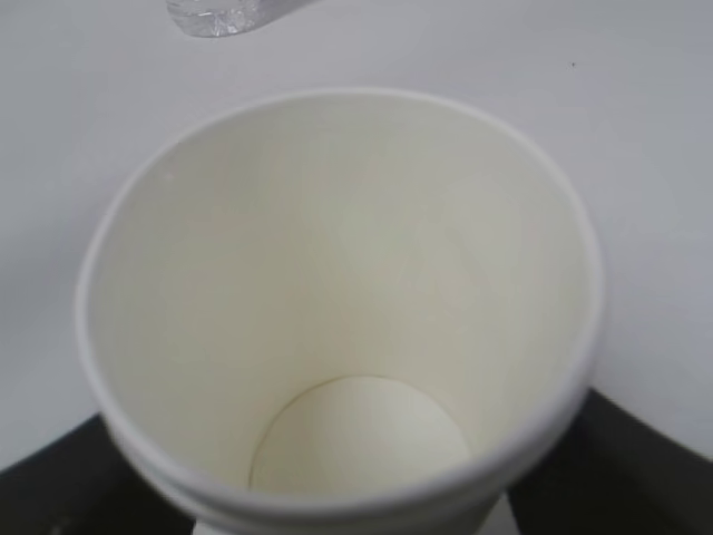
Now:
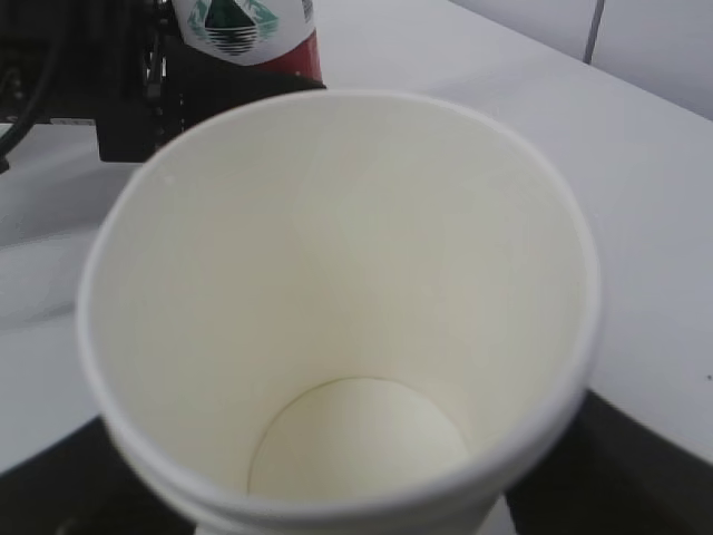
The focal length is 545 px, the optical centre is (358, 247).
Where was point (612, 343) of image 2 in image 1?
[504, 59]
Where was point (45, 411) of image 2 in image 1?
[55, 163]
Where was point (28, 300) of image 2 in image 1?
[10, 113]
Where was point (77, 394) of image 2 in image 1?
[80, 150]
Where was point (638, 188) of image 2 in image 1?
out of view
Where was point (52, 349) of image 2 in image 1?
[46, 133]
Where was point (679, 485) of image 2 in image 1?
on the gripper
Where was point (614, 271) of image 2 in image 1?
[501, 27]
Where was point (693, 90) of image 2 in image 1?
out of view
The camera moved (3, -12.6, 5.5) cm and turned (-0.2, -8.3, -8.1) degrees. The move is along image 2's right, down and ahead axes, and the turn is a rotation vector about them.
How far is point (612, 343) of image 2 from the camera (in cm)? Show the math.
In image 1: (504, 59)
Lens distortion: small
Corrected for the turn = (504, 59) rotated by (0.2, 8.3, 8.1) degrees = (620, 76)
Disparity in y = 76 - 343 = -267 px
Pixels from centre = 76 - 247 = -171 px
Depth = (focal length * move down - pixels from centre * move ahead) / disparity = (545 * (-12.6) - (-171) * 5.5) / (-267) = (-6867 - (-940.5)) / (-267) = -5926.5 / (-267) = 22.2 cm
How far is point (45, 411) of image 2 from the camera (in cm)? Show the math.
In image 1: (55, 163)
Lens distortion: small
Corrected for the turn = (55, 163) rotated by (0.2, 8.3, 8.1) degrees = (165, 133)
Disparity in y = 133 - 411 = -278 px
Pixels from centre = 133 - 247 = -114 px
Depth = (focal length * move down - pixels from centre * move ahead) / disparity = (545 * (-12.6) - (-114) * 5.5) / (-278) = (-6867 - (-627)) / (-278) = -6240 / (-278) = 22.4 cm
